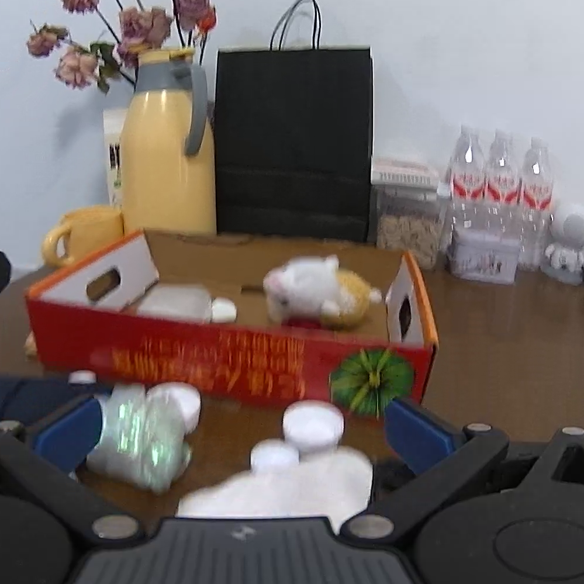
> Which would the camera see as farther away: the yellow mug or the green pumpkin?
yellow mug
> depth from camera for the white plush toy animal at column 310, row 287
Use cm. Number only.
34.1
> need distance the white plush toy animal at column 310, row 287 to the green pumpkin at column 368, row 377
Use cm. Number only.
9.1
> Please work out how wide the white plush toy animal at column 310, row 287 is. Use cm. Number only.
5.6
